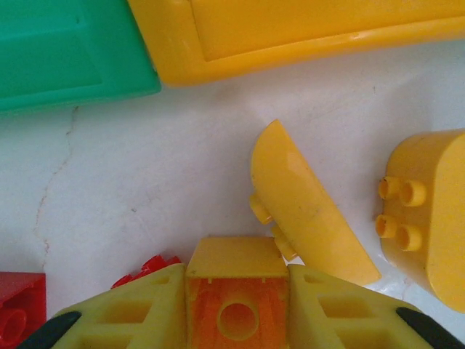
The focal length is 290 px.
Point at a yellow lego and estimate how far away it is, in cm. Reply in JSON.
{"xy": [420, 225], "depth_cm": 9.7}
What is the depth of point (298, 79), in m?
0.121
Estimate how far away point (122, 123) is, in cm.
12.4
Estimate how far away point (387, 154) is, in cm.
12.2
